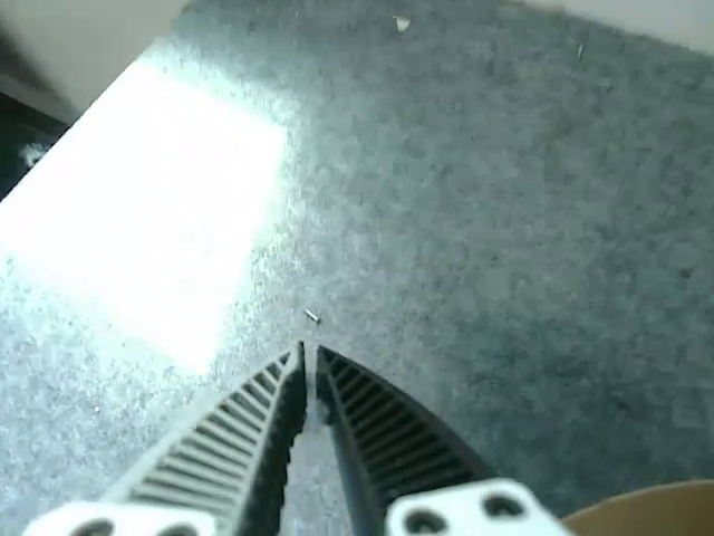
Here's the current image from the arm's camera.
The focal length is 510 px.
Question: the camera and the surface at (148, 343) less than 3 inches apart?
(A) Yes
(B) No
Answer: B

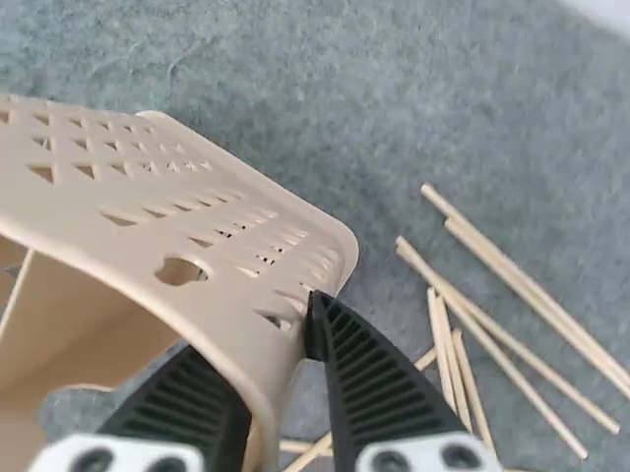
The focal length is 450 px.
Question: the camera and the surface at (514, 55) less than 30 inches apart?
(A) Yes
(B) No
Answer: A

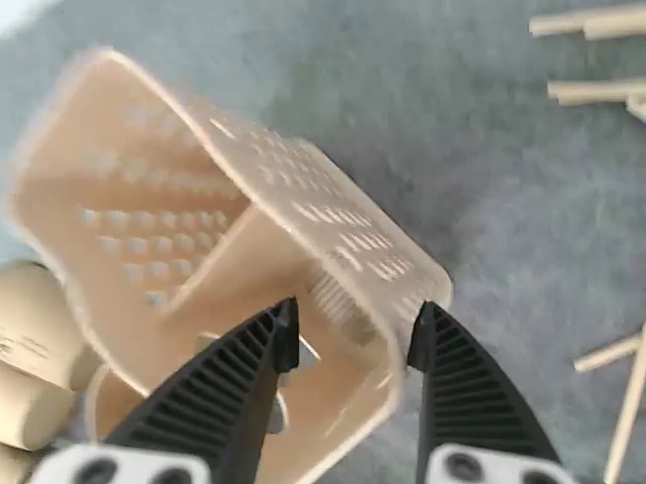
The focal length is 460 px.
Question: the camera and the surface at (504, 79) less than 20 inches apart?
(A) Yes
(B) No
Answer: A

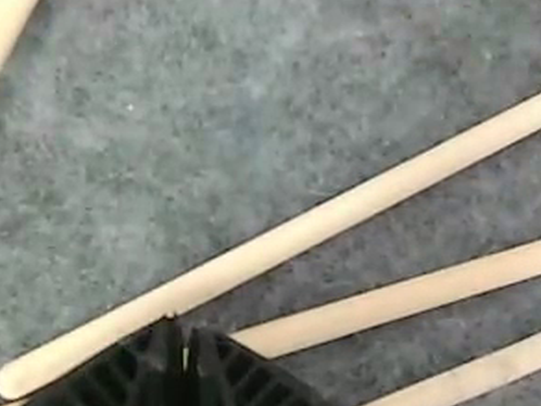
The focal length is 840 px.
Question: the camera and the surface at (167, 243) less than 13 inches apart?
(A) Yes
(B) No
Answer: A

